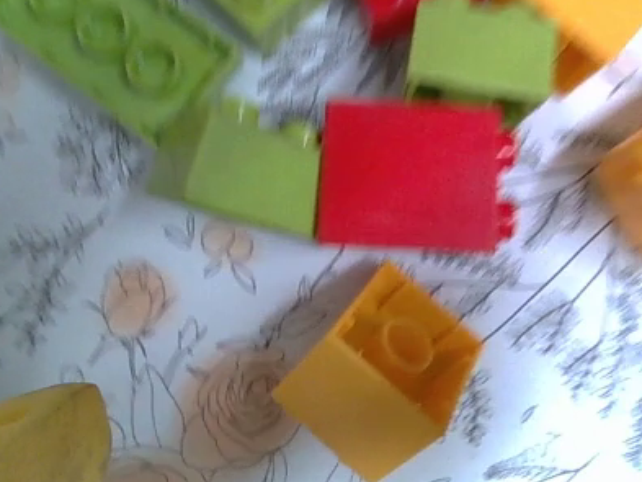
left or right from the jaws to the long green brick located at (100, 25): left
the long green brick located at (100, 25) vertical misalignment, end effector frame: up: 3.6 centimeters
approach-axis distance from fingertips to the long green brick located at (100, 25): 9.1 centimeters
